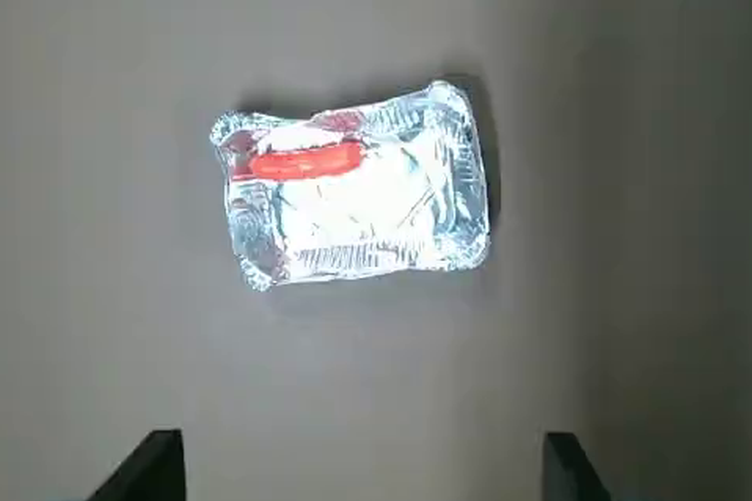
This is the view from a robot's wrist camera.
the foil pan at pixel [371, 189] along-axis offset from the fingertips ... 389mm.
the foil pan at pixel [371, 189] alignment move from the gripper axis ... 23mm to the left; 50mm up.
